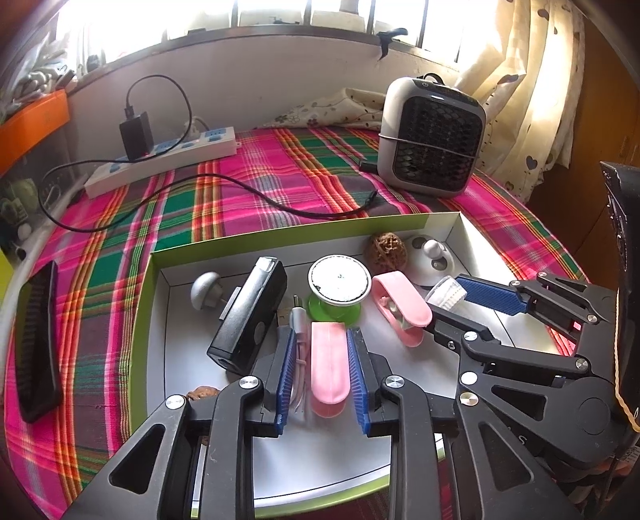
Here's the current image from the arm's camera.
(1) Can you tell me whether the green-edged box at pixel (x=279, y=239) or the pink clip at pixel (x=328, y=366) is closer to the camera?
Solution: pink clip
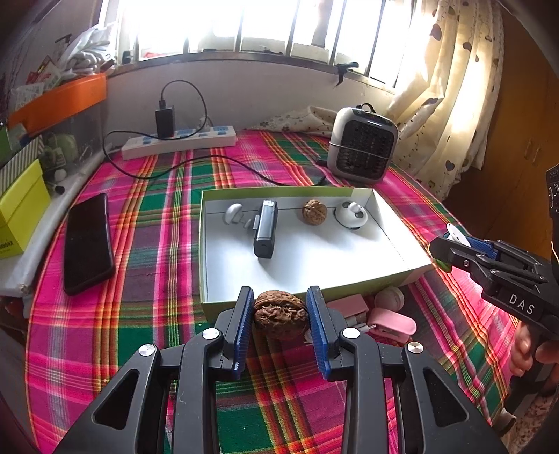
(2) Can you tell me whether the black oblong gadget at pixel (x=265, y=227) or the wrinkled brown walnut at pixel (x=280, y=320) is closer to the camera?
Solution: wrinkled brown walnut
